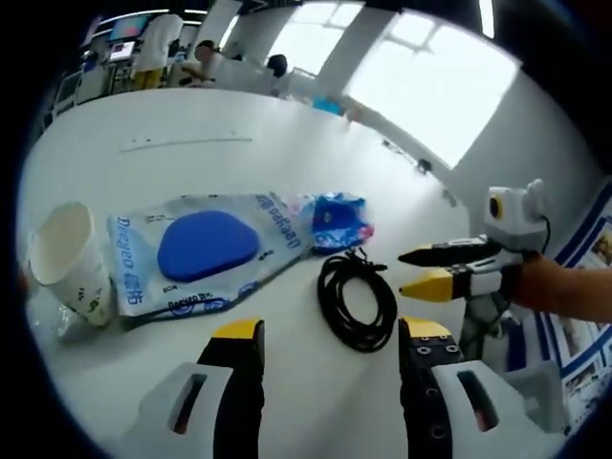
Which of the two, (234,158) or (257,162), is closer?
(234,158)

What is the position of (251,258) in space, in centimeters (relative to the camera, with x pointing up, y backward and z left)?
(-2.4, -19.8, 7.7)

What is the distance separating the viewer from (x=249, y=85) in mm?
1127

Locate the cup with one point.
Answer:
[69, 258]

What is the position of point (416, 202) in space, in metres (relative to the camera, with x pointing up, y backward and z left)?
(0.113, -0.634, -0.307)

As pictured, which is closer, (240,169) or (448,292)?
(448,292)

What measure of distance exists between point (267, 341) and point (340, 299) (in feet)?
0.292

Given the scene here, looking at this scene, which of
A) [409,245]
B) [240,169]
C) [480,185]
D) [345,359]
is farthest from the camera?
[480,185]

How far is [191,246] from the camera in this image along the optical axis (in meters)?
0.164

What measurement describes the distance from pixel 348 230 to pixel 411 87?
7.938ft

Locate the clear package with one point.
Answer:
(206, 251)

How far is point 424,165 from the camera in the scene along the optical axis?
1.312 meters

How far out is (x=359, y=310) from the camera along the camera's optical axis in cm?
22.3

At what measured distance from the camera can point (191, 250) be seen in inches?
6.37

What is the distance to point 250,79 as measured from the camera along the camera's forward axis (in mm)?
1100

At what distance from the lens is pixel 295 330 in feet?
0.569

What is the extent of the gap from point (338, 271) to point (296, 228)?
0.070 metres

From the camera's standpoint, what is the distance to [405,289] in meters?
0.170

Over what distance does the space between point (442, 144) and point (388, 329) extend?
7.346 ft
